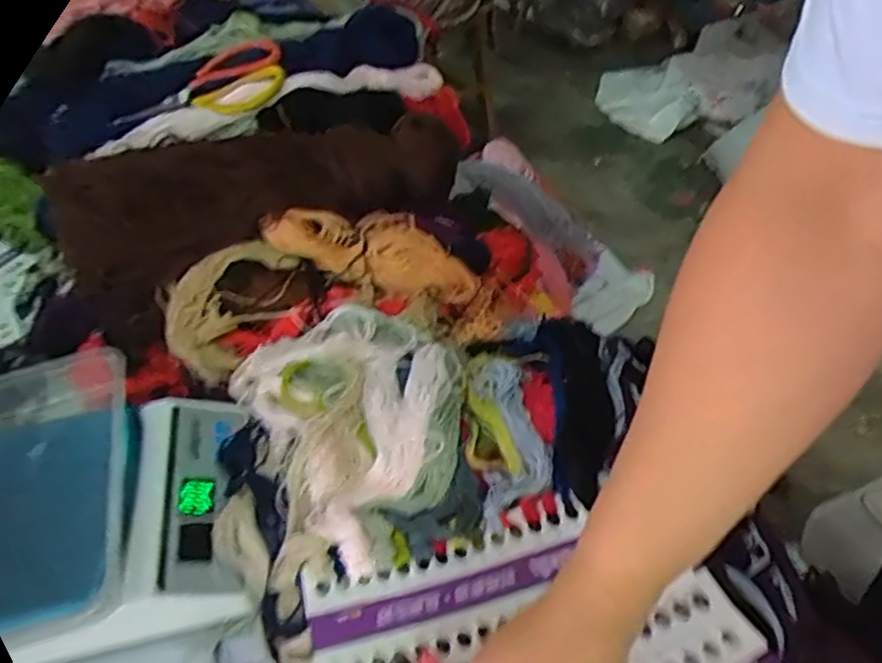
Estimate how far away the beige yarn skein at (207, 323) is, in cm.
66.0
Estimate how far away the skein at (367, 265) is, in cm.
67.6
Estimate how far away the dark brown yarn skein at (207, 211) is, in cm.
69.1
